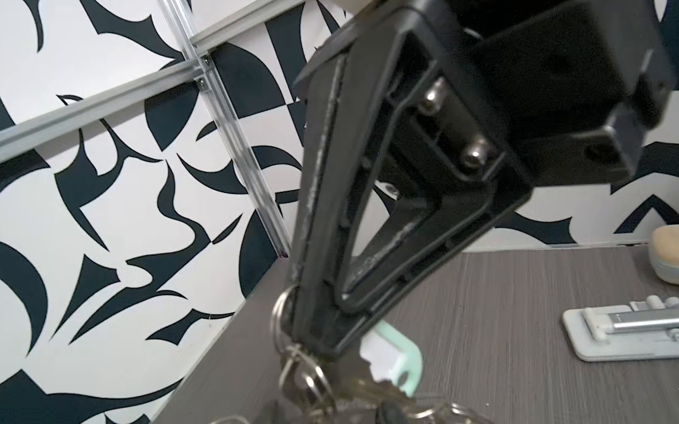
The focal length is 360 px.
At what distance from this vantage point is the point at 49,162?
48.9 cm

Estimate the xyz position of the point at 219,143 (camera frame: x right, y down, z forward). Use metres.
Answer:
(-0.255, -0.136, 0.754)

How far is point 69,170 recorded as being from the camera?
1.672ft

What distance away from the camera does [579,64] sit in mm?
83

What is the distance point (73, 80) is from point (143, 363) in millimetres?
421

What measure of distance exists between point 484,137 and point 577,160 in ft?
0.08

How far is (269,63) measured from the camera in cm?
66.6

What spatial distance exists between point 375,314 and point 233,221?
0.71 meters

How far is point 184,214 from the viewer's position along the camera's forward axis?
2.199 feet

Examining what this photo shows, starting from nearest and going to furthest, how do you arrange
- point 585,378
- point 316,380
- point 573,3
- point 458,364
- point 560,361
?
point 573,3
point 316,380
point 585,378
point 560,361
point 458,364

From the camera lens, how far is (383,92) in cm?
8.7

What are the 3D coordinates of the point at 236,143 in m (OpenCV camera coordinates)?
(-0.222, -0.137, 0.769)

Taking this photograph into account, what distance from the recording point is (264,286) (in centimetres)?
75.0

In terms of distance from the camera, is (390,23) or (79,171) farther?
(79,171)

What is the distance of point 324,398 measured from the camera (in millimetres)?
96

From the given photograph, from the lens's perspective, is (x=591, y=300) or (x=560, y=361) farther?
(x=591, y=300)

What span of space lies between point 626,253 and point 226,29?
705 millimetres

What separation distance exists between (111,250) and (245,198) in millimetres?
308

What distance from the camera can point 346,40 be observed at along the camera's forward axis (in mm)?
112

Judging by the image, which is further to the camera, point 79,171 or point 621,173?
point 79,171

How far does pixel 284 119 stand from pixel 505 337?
0.52 meters

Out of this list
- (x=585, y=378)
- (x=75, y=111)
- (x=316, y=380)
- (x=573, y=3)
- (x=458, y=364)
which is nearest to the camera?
(x=573, y=3)

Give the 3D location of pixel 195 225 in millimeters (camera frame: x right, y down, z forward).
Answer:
(-279, 24, 688)
